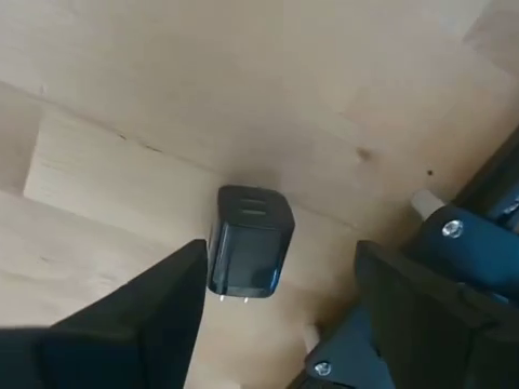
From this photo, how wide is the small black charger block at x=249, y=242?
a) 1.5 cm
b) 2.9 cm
b
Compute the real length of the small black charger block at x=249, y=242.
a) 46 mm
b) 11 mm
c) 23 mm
a
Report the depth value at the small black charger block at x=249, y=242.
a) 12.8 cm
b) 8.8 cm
a
